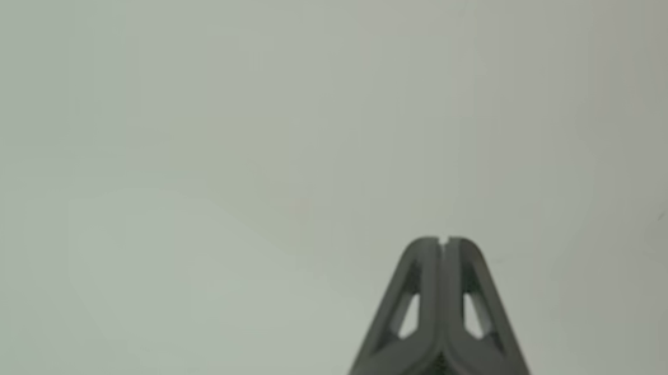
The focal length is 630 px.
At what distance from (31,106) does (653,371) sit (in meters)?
0.787

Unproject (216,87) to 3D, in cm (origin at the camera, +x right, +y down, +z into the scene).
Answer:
(-11.5, -10.0, 65.6)

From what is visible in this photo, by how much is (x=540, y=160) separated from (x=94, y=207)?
0.494 m

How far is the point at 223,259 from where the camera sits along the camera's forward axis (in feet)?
2.458

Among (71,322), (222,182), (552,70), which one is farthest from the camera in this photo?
(71,322)

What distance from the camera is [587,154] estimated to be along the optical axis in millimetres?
624

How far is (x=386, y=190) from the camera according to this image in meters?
0.678

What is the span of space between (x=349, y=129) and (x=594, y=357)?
0.428 meters

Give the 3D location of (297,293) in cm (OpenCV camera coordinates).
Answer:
(-4.4, 12.7, 75.4)

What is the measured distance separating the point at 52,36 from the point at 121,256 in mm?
252

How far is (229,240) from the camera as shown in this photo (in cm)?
73.7

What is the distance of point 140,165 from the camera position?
70.9cm

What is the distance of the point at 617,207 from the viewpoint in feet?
2.118

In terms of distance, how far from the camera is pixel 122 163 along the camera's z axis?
0.711 metres

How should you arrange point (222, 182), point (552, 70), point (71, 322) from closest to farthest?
point (552, 70) → point (222, 182) → point (71, 322)

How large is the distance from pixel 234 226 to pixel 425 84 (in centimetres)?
27.2

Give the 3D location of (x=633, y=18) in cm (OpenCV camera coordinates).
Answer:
(28.4, -16.4, 55.9)

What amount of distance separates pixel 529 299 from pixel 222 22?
0.456 m

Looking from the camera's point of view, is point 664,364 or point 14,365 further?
point 14,365

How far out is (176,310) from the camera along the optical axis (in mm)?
791

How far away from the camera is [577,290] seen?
2.287 feet

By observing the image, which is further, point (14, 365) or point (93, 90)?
point (14, 365)
